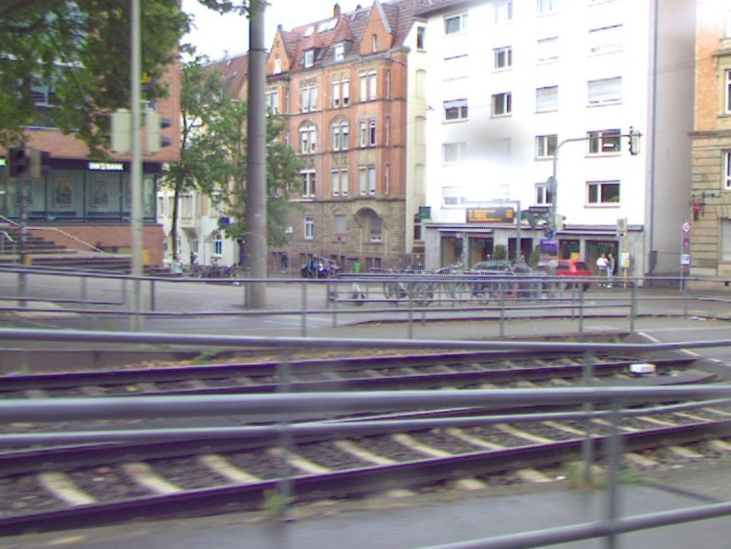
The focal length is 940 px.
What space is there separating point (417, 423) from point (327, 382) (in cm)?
165

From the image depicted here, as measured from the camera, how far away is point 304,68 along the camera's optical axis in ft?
250

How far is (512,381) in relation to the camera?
11.3 m

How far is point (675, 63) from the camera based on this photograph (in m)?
53.7

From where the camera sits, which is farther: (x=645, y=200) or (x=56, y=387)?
(x=645, y=200)

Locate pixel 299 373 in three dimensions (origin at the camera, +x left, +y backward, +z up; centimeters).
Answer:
(74, -1028, -103)

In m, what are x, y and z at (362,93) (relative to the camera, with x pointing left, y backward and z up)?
(0.33, -69.21, 12.78)

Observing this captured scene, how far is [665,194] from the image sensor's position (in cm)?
5373

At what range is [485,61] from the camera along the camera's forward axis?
6073 cm

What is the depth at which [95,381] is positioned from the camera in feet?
32.9

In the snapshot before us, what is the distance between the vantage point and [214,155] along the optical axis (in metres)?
48.5

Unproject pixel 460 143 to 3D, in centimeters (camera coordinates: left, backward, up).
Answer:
(-668, -6760, 898)

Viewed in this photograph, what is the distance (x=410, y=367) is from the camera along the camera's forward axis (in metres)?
11.4

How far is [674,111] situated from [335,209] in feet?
93.2

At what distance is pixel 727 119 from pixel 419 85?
26043mm

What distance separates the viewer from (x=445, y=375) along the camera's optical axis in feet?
38.0

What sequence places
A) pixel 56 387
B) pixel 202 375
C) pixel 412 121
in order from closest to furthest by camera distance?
pixel 56 387 < pixel 202 375 < pixel 412 121

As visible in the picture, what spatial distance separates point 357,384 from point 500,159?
167ft

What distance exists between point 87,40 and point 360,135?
48.9 meters

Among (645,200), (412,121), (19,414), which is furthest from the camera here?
(412,121)

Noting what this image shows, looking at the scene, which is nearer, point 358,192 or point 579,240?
point 579,240

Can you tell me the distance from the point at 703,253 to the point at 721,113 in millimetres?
6827

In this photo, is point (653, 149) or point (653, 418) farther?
point (653, 149)
